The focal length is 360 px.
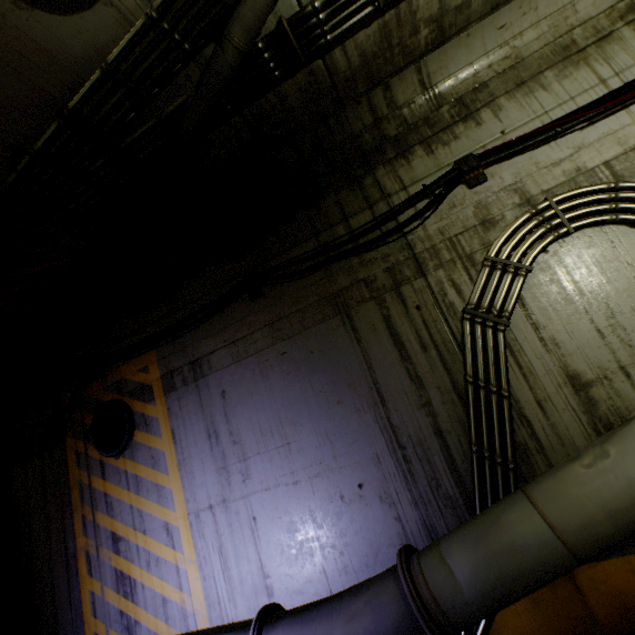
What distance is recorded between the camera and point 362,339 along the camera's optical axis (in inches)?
165

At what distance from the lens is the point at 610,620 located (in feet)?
10.0

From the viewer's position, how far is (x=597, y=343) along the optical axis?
11.1 ft

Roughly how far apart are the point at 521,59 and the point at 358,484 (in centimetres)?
515

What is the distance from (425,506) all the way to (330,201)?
3.70m

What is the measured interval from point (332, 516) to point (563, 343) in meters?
2.98

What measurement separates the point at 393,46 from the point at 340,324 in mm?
3123

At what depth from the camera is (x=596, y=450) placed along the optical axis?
240cm

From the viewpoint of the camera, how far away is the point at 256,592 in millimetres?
4143

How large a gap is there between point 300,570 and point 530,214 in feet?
14.9

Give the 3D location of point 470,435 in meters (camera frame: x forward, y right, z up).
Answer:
(3.58, 1.50, -1.16)

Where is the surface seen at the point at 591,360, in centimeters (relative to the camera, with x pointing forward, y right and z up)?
(338, 254, -39)

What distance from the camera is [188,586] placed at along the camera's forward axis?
4464 mm

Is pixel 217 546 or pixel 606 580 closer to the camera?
pixel 606 580

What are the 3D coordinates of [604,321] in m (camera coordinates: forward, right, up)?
(3.39, 2.68, -0.03)

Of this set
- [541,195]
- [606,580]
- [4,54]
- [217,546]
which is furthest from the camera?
[217,546]

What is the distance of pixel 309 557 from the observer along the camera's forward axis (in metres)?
4.00

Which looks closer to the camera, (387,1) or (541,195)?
(387,1)

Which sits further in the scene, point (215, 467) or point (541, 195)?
point (215, 467)

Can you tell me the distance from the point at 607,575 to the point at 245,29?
549 centimetres

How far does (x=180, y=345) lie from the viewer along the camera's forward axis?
515 cm

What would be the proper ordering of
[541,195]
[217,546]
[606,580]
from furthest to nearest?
[217,546] > [541,195] > [606,580]

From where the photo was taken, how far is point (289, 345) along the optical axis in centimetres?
452
